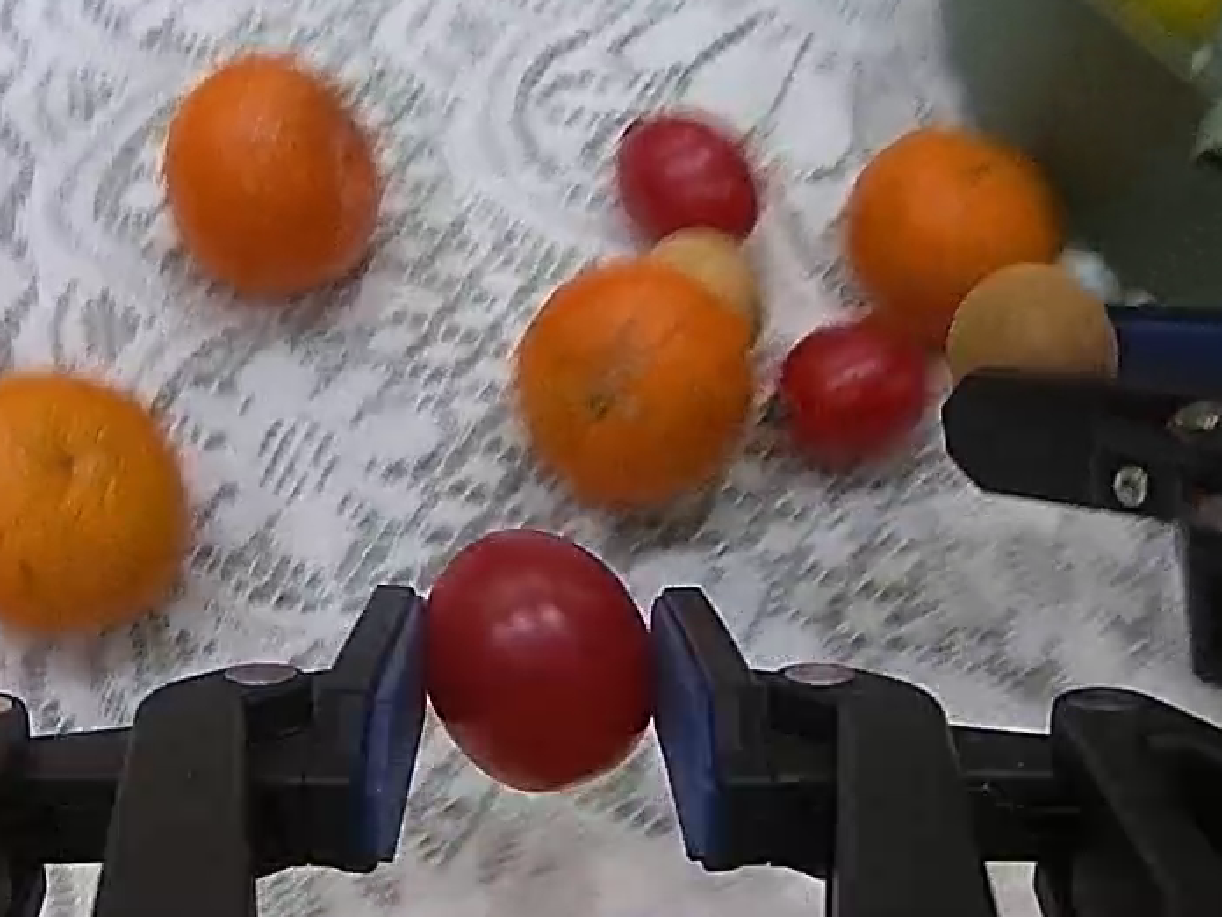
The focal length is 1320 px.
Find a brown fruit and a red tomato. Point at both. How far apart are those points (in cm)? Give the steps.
Brown fruit: pixel (1029, 329), depth: about 18.7 cm
Red tomato: pixel (539, 682), depth: about 13.9 cm
Gap across the image: about 8.2 cm
Depth gap = 18.7 - 13.9 = 4.8 cm
Total distance = sqrt(gap across the image^2 + depth gap^2) = sqrt(8.2^2 + 4.8^2) = 9.5 cm
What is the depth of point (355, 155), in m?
0.261
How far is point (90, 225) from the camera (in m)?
0.278
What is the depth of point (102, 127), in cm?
29.5
